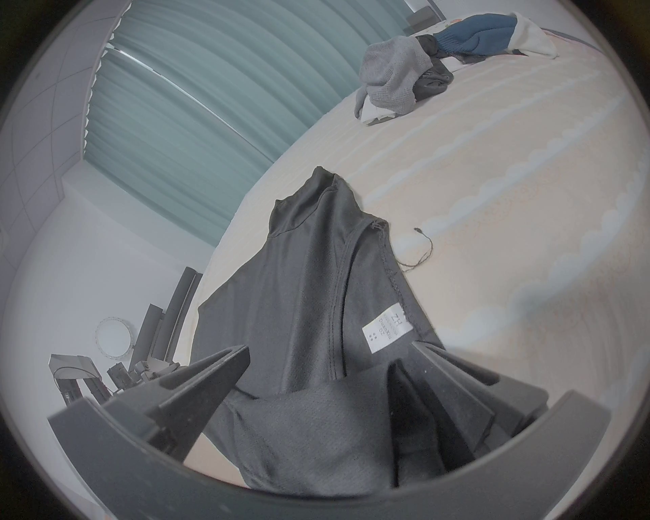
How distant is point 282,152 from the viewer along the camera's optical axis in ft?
4.394

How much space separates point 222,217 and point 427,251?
2345mm

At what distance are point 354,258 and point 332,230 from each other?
49 mm

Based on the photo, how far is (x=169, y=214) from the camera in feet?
6.008

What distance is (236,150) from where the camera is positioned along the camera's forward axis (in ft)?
4.341

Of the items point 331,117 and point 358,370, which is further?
point 331,117

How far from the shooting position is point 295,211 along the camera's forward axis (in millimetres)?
271

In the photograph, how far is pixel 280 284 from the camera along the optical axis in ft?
0.716

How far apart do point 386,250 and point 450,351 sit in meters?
0.083

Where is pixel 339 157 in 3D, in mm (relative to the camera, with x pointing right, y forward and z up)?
(28, 309, 198)

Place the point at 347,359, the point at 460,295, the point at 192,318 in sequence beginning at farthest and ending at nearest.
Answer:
1. the point at 192,318
2. the point at 347,359
3. the point at 460,295

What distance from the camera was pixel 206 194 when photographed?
168.7 centimetres

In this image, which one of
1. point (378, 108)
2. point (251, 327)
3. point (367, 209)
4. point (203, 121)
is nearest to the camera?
point (367, 209)

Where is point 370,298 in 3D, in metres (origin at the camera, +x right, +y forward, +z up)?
(0.033, 0.124, -0.027)

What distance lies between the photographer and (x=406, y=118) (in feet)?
0.713

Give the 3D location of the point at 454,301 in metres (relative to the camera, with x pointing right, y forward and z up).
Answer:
(0.076, 0.086, -0.024)

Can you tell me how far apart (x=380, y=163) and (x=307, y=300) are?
0.191 meters

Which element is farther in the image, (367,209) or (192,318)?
(192,318)

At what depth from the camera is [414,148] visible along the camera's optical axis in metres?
0.173

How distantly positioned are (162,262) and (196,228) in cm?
64.5

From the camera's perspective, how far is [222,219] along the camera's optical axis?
1.980 metres

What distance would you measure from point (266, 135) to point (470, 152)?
158.4cm

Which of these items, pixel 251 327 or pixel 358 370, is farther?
pixel 251 327
